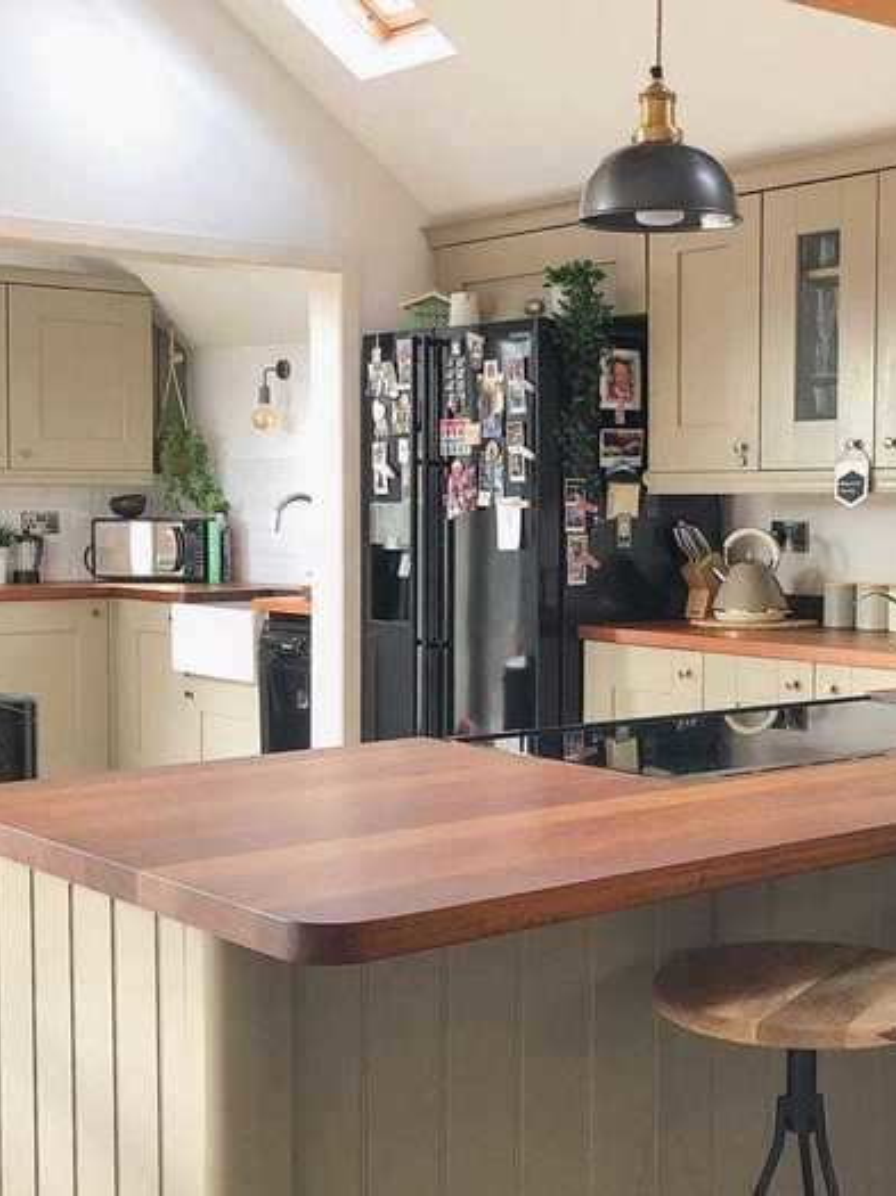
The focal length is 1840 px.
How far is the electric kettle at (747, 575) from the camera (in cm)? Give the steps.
Edge pixels: (751, 527), (751, 623)
Real size ≈ 28.5 cm
Apparent size = 623 − 527 = 96 px
Depth = focal length × real size ÷ apparent size = 1840 × 28.5 ÷ 96 = 546.2 cm
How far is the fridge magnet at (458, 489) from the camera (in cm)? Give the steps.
Edge pixels: (460, 459), (455, 520)
Real size ≈ 19.4 cm
Apparent size = √((460 − 455)² + (520 − 459)²) = 61 px
Depth = focal length × real size ÷ apparent size = 1840 × 19.4 ÷ 61 = 585.2 cm
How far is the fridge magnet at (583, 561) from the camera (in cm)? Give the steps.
Edge pixels: (582, 531), (583, 586)
Real size ≈ 16.6 cm
Apparent size = √((583 − 582)² + (586 − 531)²) = 55 px
Depth = focal length × real size ÷ apparent size = 1840 × 16.6 ÷ 55 = 555.3 cm
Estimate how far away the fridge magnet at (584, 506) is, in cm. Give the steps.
Edge pixels: (582, 478), (582, 528)
Real size ≈ 15.3 cm
Apparent size = 528 − 478 = 50 px
Depth = focal length × real size ÷ apparent size = 1840 × 15.3 ÷ 50 = 563.0 cm
